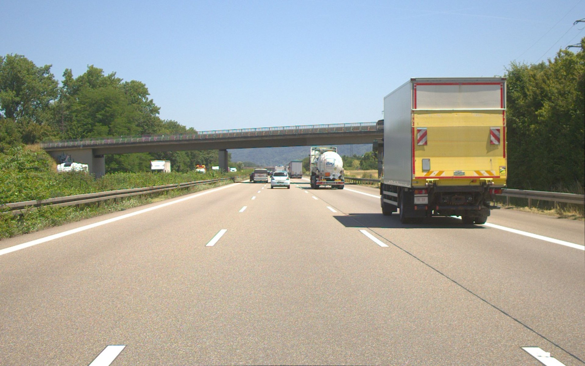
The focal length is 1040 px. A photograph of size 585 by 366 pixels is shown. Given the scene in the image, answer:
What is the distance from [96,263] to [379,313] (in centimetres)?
705

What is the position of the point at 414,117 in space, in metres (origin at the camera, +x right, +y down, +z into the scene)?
(3.43, -1.68, 28.87)

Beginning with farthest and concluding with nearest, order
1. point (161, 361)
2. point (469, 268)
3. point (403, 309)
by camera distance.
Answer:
point (469, 268)
point (403, 309)
point (161, 361)

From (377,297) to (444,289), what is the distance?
135 cm

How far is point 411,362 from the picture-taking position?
27.1ft

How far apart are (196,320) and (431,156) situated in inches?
650

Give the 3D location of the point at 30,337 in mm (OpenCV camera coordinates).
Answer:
(-2357, 1418, 9461)

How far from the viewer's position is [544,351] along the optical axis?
8.77 m

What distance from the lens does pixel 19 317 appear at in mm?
10697

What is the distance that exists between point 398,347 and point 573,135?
38938 millimetres

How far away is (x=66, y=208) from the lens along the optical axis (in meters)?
28.1

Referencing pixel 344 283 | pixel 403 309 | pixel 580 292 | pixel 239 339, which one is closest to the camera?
pixel 239 339

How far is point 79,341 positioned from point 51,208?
19.4 meters

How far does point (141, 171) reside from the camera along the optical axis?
5596 cm

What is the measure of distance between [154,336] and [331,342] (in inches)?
64.0

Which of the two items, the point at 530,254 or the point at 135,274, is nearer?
the point at 135,274

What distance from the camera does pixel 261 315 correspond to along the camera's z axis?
10.9 m

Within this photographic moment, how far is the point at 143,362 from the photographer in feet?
26.9

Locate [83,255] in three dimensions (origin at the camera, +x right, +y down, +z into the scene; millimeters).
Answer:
(-3608, 1321, 18199)

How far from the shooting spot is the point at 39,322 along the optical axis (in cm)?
1028

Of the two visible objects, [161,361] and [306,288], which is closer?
[161,361]

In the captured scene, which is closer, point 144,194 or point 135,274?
point 135,274

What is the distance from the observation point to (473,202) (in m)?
26.6
